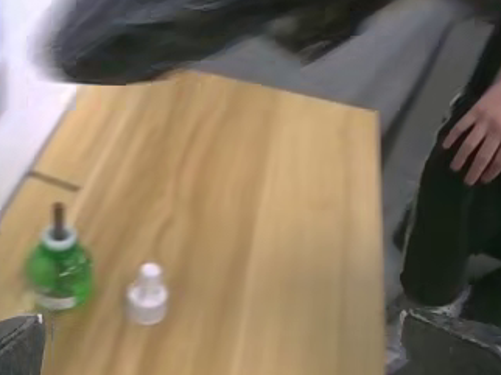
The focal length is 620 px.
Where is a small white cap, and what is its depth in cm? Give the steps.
Position in the image: (147, 293)
Endpoints: (126, 291), (169, 296)
Apparent size = √((169 - 126)² + (296 - 291)²) = 43 px
True size ≈ 2.8 cm
Distance from the camera = focal length · true size / apparent size = 620 · 2.8 / 43 = 40.4 cm
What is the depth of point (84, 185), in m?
0.491
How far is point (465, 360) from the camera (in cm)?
8.2
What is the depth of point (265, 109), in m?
0.610
